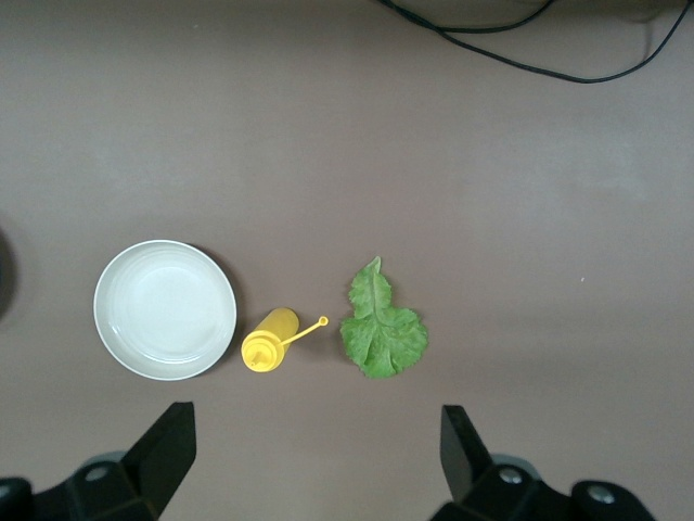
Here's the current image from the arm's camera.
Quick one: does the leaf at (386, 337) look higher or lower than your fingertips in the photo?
The leaf at (386, 337) is higher in the photo.
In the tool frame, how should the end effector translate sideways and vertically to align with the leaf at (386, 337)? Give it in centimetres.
Move the gripper 6.7 centimetres right and 9.5 centimetres down.
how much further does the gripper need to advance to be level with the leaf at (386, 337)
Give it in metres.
Approximately 0.422 metres.
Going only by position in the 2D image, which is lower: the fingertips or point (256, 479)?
Point (256, 479) is lower in the 2D image.
